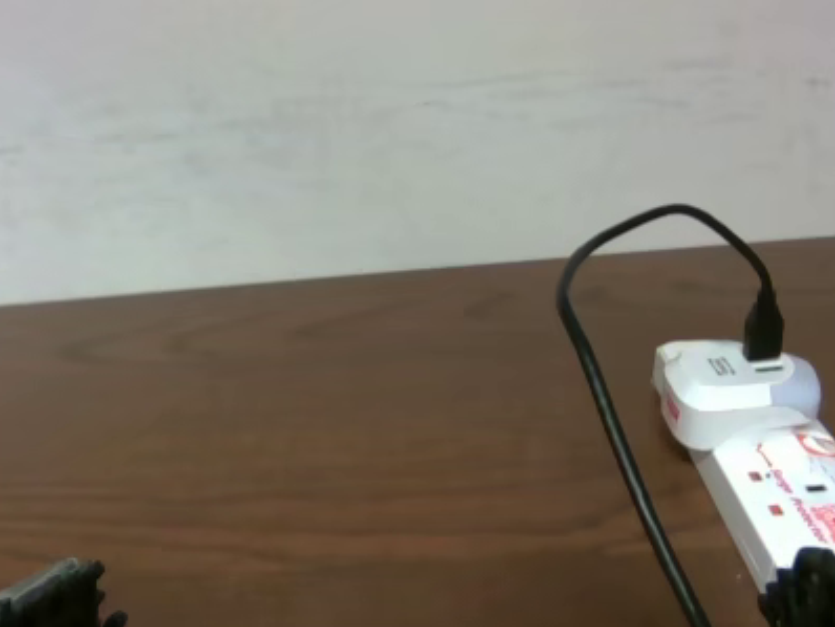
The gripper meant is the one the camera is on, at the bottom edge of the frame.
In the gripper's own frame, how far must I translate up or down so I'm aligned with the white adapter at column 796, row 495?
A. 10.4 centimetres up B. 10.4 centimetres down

B.

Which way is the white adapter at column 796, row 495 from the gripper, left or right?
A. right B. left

A.

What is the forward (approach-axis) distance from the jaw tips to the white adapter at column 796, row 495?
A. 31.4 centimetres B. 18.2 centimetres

B.

